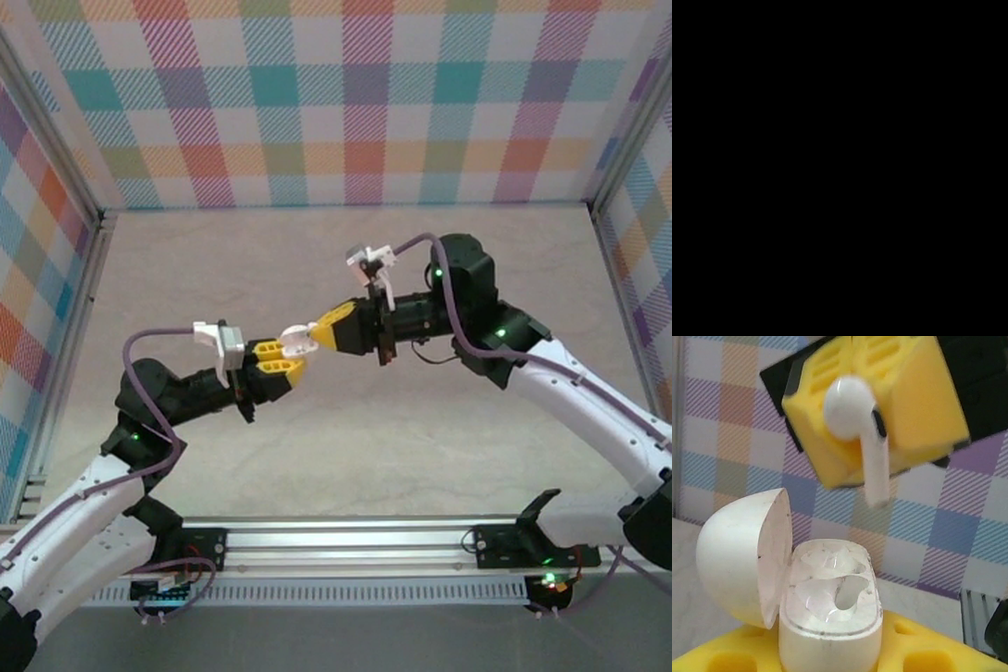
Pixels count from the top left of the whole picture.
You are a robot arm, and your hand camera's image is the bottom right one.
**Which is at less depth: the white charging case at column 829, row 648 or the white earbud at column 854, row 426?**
white charging case

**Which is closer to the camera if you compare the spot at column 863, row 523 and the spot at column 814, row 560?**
spot at column 814, row 560

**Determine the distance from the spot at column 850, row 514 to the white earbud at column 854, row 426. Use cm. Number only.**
72.9

